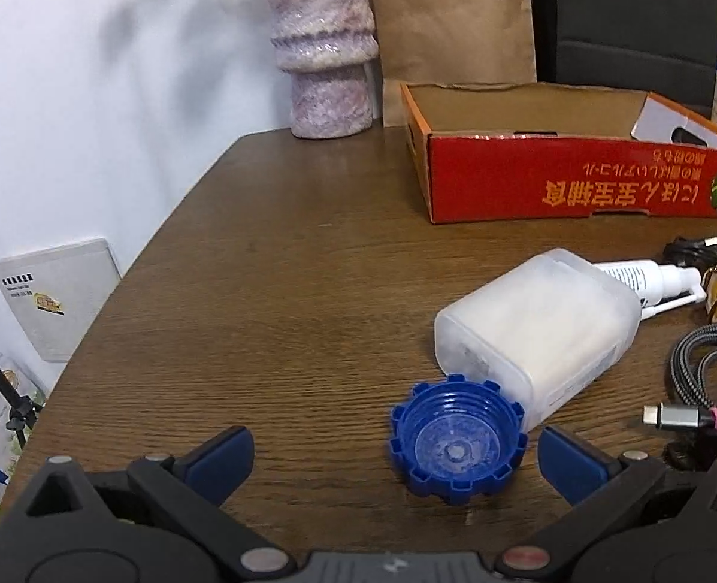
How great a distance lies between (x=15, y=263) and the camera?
82.2cm

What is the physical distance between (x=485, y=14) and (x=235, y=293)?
1.517 ft

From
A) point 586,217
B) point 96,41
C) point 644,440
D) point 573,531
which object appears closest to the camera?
point 573,531

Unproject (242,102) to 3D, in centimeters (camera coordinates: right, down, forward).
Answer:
(-18.2, -29.1, 63.2)

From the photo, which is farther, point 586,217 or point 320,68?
point 320,68

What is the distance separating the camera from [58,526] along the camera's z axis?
0.06 m

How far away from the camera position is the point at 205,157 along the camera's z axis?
0.69 meters

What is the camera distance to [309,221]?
1.193 ft

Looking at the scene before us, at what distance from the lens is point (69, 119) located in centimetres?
64.2

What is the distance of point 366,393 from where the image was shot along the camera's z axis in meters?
0.21

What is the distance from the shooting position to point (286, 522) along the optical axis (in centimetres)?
15.9

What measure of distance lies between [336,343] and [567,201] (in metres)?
0.21

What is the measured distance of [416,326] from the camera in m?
0.24

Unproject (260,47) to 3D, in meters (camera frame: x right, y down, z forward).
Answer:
(-0.150, -0.359, 0.581)

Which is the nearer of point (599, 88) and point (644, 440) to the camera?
point (644, 440)

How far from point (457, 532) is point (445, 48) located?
1.792 ft

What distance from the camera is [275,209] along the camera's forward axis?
1.292 feet

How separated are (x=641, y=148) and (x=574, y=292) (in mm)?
187

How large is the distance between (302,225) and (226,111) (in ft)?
1.31

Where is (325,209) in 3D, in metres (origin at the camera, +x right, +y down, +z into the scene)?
(-0.029, -0.070, 0.380)

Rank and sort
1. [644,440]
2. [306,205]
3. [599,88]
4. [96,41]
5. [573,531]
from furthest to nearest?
[96,41] → [599,88] → [306,205] → [644,440] → [573,531]

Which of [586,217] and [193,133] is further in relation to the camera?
[193,133]

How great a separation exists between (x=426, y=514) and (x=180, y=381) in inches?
5.88
